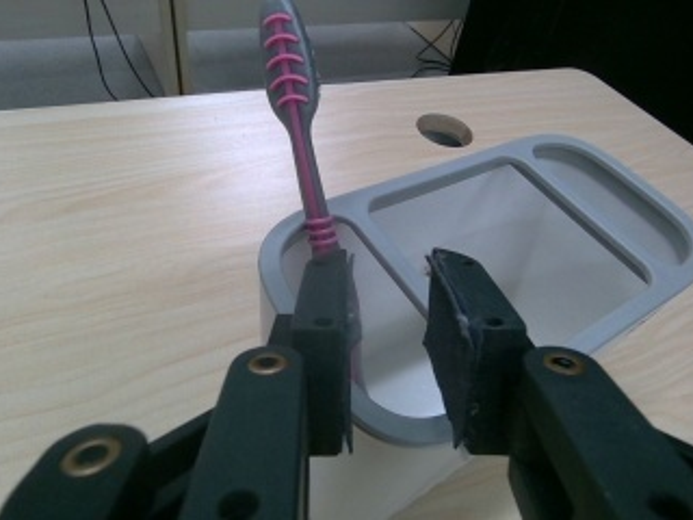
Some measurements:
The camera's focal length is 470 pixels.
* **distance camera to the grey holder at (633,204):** 7 inches
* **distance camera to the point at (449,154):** 15 inches
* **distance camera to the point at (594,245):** 6 inches
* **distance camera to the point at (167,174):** 12 inches
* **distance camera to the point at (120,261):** 10 inches
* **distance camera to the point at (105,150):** 12 inches
